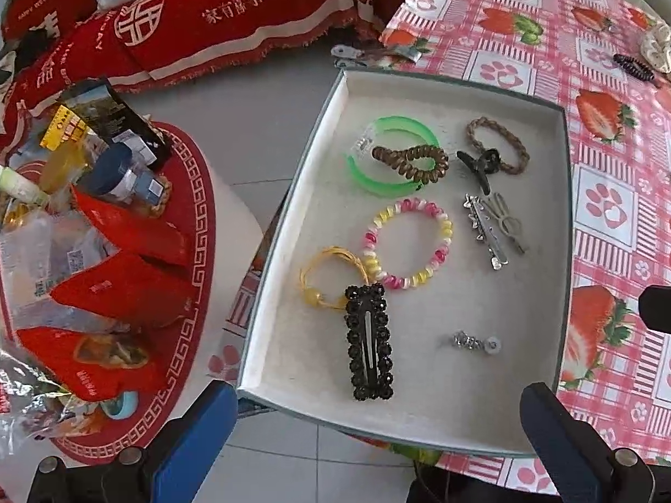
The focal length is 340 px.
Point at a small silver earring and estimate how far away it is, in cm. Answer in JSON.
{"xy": [474, 342], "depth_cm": 23.2}
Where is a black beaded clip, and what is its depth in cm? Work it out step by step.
Pixel: (367, 342)
Opposite edges: (363, 286), (374, 400)
Size in the image = sqrt((374 - 363)**2 + (400 - 286)**2) = 115 px
Real size ~ 7.9 cm
Distance = focal length * real size / size in the image = 340 * 7.9 / 115 = 23.4 cm
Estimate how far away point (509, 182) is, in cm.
26.1
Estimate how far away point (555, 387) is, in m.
0.194
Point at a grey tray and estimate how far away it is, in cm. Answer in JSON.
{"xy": [562, 239], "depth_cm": 22.8}
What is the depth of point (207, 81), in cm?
101.4
